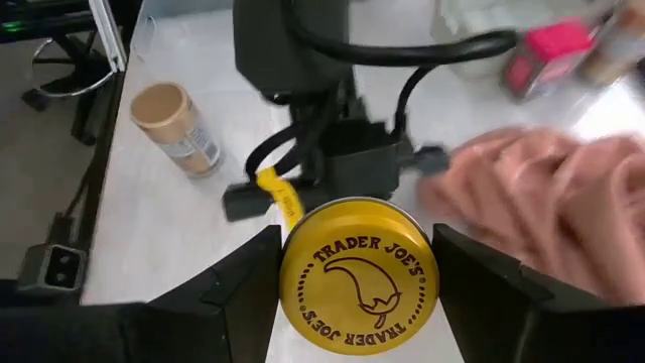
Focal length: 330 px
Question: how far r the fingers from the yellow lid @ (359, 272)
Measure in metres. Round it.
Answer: ~0.02 m.

